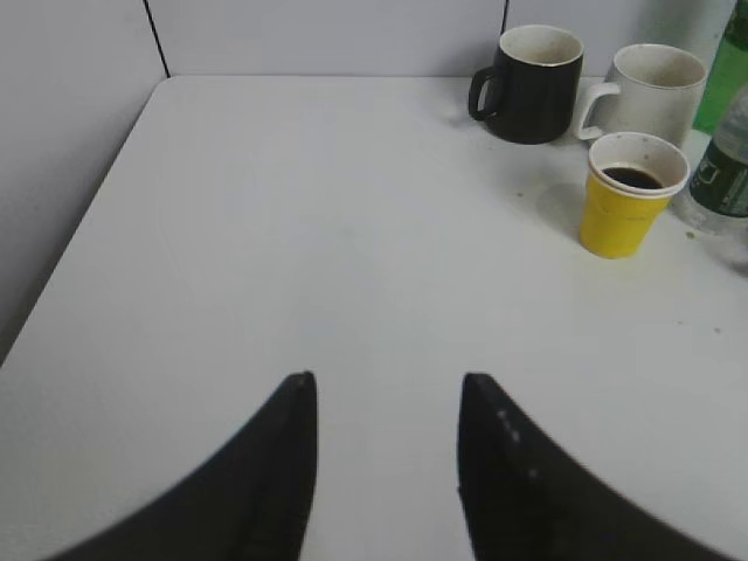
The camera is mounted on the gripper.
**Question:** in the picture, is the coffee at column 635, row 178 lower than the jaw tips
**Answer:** No.

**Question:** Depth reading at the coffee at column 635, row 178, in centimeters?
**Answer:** 46.4 cm.

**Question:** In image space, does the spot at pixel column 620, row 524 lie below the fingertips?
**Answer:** Yes.

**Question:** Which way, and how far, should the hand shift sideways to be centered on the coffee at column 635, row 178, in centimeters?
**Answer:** 20.4 cm right.

